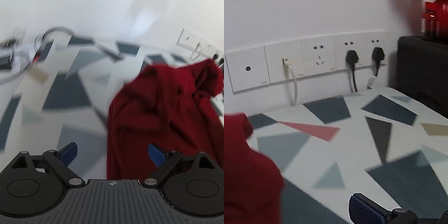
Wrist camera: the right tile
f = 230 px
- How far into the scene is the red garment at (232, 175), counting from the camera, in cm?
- 22.6 cm
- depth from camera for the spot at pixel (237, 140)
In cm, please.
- 23.2 cm
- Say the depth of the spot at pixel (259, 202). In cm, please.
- 23.6 cm
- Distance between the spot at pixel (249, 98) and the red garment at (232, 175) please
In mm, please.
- 323 mm
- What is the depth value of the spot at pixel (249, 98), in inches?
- 20.5 in
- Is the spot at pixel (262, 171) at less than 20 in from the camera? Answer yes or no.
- Yes
